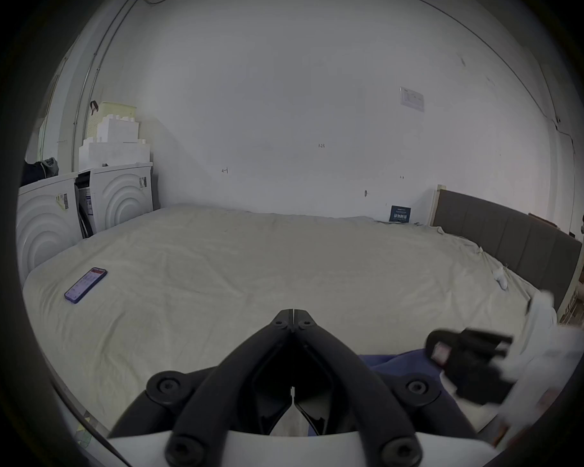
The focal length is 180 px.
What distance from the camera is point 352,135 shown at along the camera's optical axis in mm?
1041

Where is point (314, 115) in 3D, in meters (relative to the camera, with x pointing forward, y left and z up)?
(1.008, -0.144, 0.764)

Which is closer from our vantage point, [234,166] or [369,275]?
[369,275]

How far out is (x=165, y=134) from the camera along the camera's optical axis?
105.6 centimetres

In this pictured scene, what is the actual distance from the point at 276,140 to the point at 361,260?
0.92m

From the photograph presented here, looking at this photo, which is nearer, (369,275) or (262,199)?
(369,275)

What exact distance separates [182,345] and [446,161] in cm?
179.8

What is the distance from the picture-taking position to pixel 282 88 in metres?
0.95

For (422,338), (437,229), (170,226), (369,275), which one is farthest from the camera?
(437,229)

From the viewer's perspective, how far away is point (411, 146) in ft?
3.38

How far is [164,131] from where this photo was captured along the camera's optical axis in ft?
3.44

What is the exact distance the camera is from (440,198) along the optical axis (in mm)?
1010

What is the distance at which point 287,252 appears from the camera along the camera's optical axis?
0.60 m

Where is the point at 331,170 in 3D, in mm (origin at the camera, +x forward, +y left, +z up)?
(1125, -261, 416)

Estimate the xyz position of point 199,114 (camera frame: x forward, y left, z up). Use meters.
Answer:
(1.014, 0.667, 0.855)

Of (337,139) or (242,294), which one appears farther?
(337,139)

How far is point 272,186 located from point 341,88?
0.84m

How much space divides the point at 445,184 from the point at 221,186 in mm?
1741

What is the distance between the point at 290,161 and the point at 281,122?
0.872 ft

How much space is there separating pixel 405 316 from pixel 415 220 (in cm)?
115.6

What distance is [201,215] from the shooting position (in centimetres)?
94.4

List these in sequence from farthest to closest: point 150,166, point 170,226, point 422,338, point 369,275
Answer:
point 150,166 > point 170,226 > point 369,275 > point 422,338

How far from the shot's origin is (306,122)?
3.371 feet
